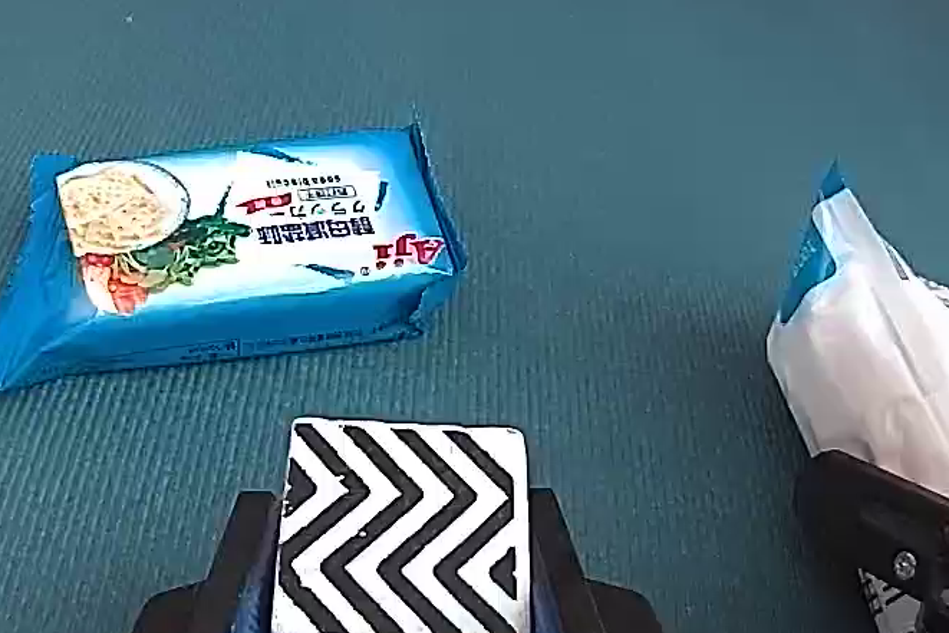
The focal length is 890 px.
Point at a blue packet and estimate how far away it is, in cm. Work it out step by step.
Position in the image: (297, 244)
Opposite edges: (11, 273), (448, 217)
Apparent span = √((448 − 11)² + (273 − 217)²) = 441 px
Real span ≈ 9.4 cm
Distance = focal length × real span ÷ apparent span = 890 × 9.4 ÷ 441 = 19.0 cm
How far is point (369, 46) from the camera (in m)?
0.272
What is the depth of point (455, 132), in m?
0.249
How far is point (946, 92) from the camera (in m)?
0.331
